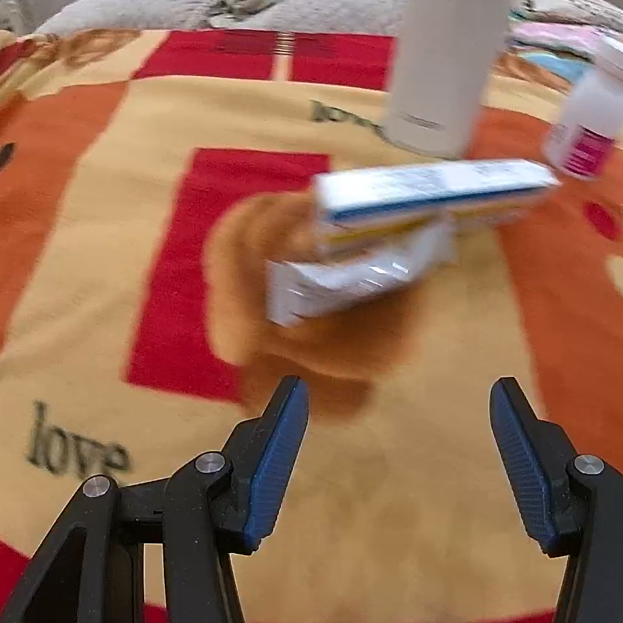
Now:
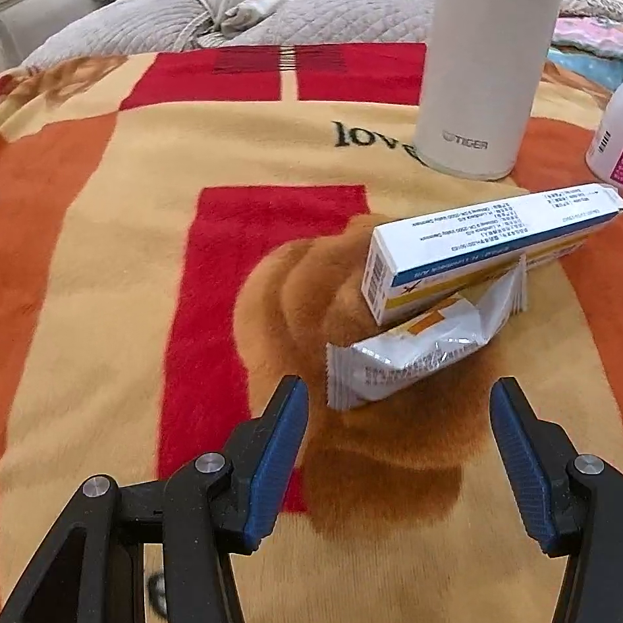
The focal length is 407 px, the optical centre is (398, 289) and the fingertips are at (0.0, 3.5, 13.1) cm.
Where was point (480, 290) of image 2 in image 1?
[405, 236]
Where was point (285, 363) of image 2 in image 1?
[242, 284]
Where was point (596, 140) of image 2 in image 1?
[551, 131]
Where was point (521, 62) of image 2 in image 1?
[474, 56]
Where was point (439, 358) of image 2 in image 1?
[365, 287]
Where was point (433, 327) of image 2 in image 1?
[360, 260]
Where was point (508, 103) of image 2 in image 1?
[460, 91]
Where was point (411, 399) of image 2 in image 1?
[341, 320]
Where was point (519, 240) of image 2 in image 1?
[444, 199]
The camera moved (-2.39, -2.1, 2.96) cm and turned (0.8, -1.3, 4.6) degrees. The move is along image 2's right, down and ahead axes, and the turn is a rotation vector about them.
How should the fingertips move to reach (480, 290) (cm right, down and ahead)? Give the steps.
Match in image 1: (405, 236)
Lens distortion: small
Without the rotation = (405, 236) rotated by (-0.8, 1.3, -4.6) degrees = (410, 241)
Parallax in x = 410 - 480 = -70 px
Pixels from centre = 410 - 398 = 12 px
Depth = (focal length * move right - pixels from centre * move ahead) / parallax = (407 * (-2.39) - 12 * 2.96) / (-70) = (-972.73 - 35.52) / (-70) = -1008.25 / (-70) = 14.4 cm
Right of the camera = (x - centre x) * depth / focal length = (480 - 398) * 14.4 / 407 = 2.9 cm
Down from the camera = (y - centre y) * depth / focal length = (290 - 289) * 14.4 / 407 = 0.0 cm
From the fingertips = (right, down, depth) - fingertips = (2.9, 0.0, 14.4) - (0.0, 3.5, 13.1) = (2.9, -3.5, 1.3) cm
Would closing now pinch that exact spot? no
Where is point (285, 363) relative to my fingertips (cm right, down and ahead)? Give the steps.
Match in image 1: (242, 284)
Lens distortion: small
Without the rotation = (242, 284) rotated by (-0.8, 1.3, -4.6) degrees = (253, 302)
Parallax in y = 302 - 363 = -61 px
Pixels from centre = 302 - 289 = 13 px
Depth = (focal length * move down - pixels from centre * move ahead) / parallax = (407 * (-2.1) - 13 * 2.96) / (-61) = (-854.7 - 38.48) / (-61) = -893.18 / (-61) = 14.6 cm
Right of the camera: about -4.2 cm
Down from the camera: about 2.8 cm
From the fingertips = (right, down, depth) - fingertips = (-4.2, 2.8, 14.6) - (0.0, 3.5, 13.1) = (-4.2, -0.7, 1.5) cm
Would closing now pinch that exact spot? no
